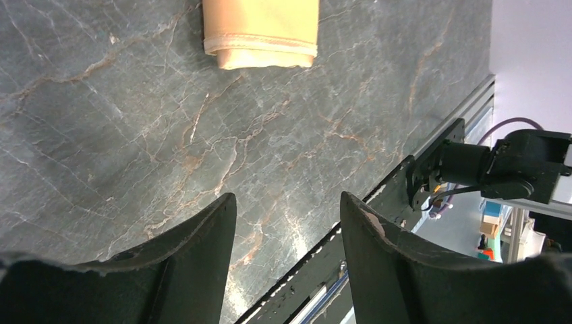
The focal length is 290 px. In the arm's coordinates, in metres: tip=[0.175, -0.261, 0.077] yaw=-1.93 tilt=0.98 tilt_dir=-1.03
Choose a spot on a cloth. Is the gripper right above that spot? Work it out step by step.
Cloth: pixel (261, 32)
Spot straight below the gripper: (219, 178)
Error right in the image ≈ 0.012 m
Error up in the image ≈ 0.090 m
Image right, in the arm's axes = (cos(yaw), sin(yaw)) = (cos(-1.93), sin(-1.93)) = (-0.352, -0.936)
Image up, in the arm's axes = (-sin(yaw), cos(yaw)) = (0.936, -0.352)
Move = error right * image right + error up * image up = 0.012 * (-0.352, -0.936) + 0.090 * (0.936, -0.352) = (0.080, -0.043) m
Target = tip + move = (0.175, -0.261) + (0.080, -0.043) = (0.255, -0.304) m
Distance to move = sqrt(0.080^2 + (-0.043)^2) = 0.091 m
Lined up (within 0.02 m)? 0.091 >= 0.02, so no
